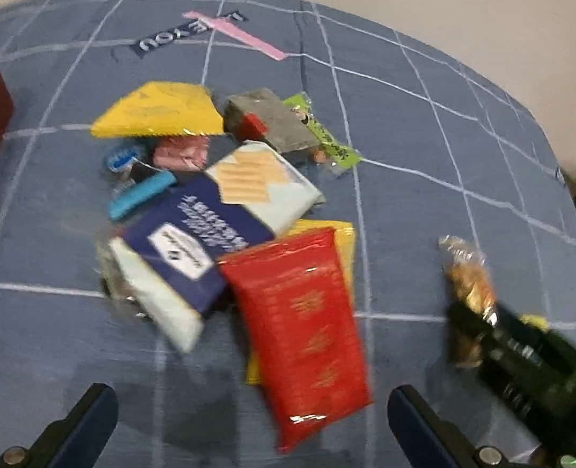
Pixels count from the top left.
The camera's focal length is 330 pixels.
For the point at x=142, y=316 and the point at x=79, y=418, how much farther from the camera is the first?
9 cm
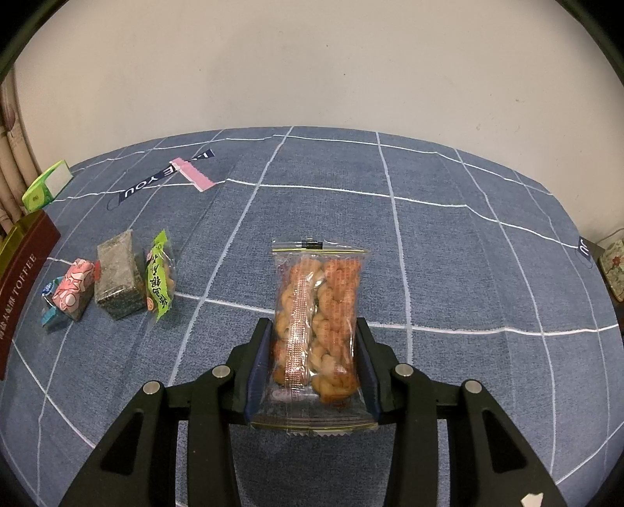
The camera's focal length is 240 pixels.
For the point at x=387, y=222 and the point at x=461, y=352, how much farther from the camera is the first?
7 cm
